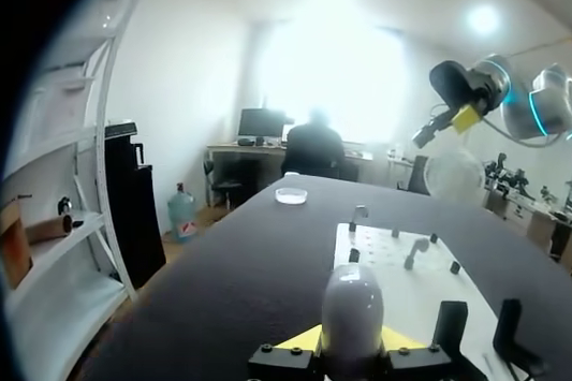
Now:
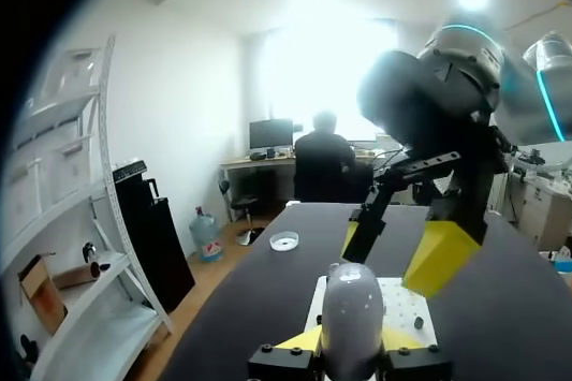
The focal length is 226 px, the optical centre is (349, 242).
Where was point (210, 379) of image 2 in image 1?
[202, 316]
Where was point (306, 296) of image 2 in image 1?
[326, 238]
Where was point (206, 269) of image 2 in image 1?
[179, 250]
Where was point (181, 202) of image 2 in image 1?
[163, 176]
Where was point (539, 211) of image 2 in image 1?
[519, 227]
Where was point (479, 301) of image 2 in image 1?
[496, 263]
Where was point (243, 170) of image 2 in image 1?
[228, 154]
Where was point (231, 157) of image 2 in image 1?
[218, 140]
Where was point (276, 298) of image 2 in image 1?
[290, 237]
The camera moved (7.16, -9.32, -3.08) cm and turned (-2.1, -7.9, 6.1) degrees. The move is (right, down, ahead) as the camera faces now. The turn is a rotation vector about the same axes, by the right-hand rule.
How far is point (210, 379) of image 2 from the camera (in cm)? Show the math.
Match in image 1: (202, 316)
Lens distortion: too large to triangulate
Depth ~ 18.4 cm
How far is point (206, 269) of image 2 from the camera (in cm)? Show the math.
Match in image 1: (179, 250)
Lens distortion: too large to triangulate
Depth ~ 162.2 cm
